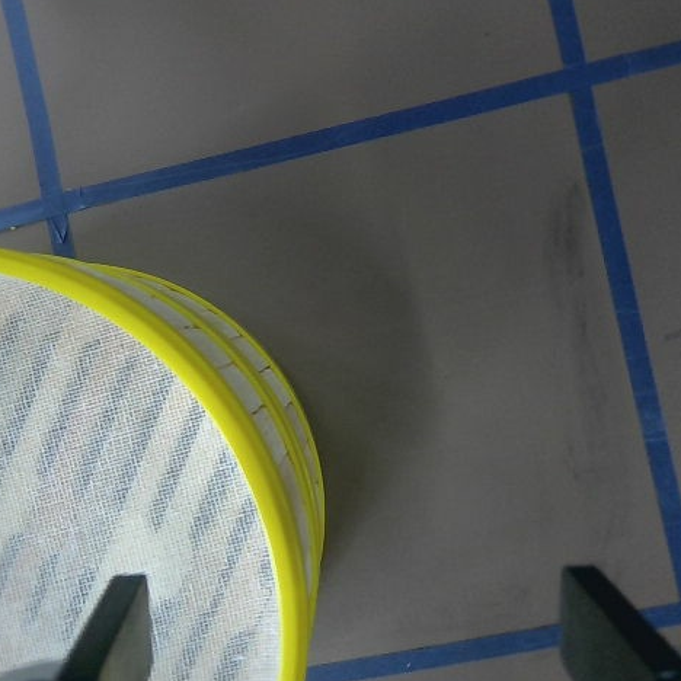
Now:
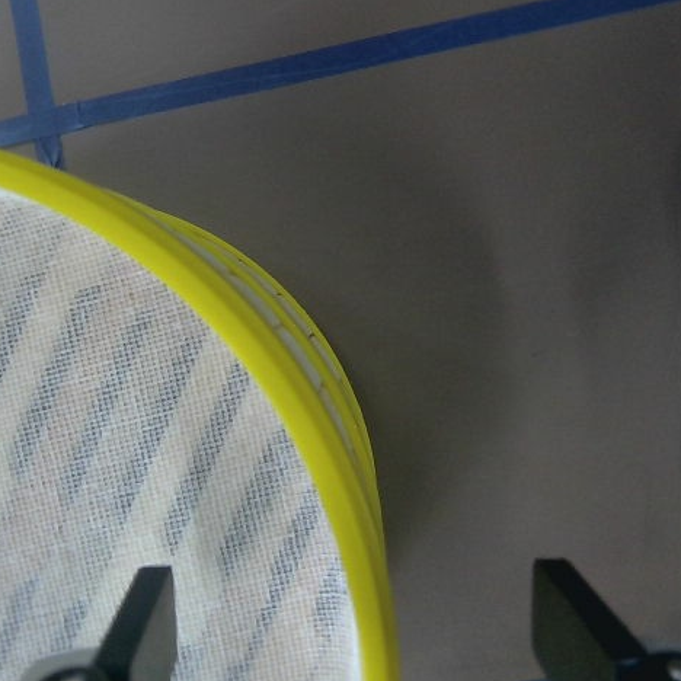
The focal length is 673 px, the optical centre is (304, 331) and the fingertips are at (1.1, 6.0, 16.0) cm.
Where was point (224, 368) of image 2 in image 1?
[189, 396]
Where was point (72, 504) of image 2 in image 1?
[82, 497]
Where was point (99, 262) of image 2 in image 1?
[98, 323]
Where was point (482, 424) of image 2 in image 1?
[407, 433]
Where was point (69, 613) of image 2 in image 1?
[82, 577]
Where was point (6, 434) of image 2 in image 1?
[34, 448]
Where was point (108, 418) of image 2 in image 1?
[107, 434]
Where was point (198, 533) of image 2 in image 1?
[174, 516]
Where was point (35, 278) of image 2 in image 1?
[53, 335]
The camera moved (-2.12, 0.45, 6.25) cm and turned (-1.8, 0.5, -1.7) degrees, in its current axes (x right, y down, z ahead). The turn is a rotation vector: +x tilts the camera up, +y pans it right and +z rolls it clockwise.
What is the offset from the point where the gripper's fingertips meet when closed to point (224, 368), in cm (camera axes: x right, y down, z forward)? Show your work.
In image 1: (189, 396)
Lens distortion: small
Without the rotation = (189, 396) rotated by (1.8, -0.5, 1.7) degrees = (182, 371)
Parallax in x = 182 - 224 = -42 px
Pixels from centre = 182 - 304 = -122 px
Depth = (focal length * move right - pixels from centre * move ahead) / parallax = (673 * (-2.12) - (-122) * 6.25) / (-42) = (-1426.76 - (-762.5)) / (-42) = -664.26 / (-42) = 15.8 cm
Right of the camera = (x - centre x) * depth / focal length = (224 - 304) * 15.8 / 673 = -1.9 cm
Down from the camera = (y - centre y) * depth / focal length = (368 - 331) * 15.8 / 673 = 0.9 cm
From the fingertips = (right, down, depth) - fingertips = (-1.9, 0.9, 15.8) - (1.1, 6.0, 16.0) = (-3.0, -5.1, -0.2) cm
Would the fingertips close on that exact spot? no
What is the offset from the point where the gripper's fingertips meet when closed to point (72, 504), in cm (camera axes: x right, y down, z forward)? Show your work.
In image 1: (82, 497)
Lens distortion: small
Without the rotation = (82, 497) rotated by (1.8, -0.5, 1.7) degrees = (73, 468)
Parallax in y = 468 - 504 = -36 px
Pixels from centre = 468 - 331 = 137 px
Depth = (focal length * move down - pixels from centre * move ahead) / parallax = (673 * 0.45 - 137 * 6.25) / (-36) = (302.85 - 856.25) / (-36) = -553.4 / (-36) = 15.4 cm
Right of the camera = (x - centre x) * depth / focal length = (72 - 304) * 15.4 / 673 = -5.3 cm
Down from the camera = (y - centre y) * depth / focal length = (504 - 331) * 15.4 / 673 = 4.0 cm
From the fingertips = (right, down, depth) - fingertips = (-5.3, 4.0, 15.4) - (1.1, 6.0, 16.0) = (-6.4, -2.0, -0.6) cm
Would the fingertips close on that exact spot? no
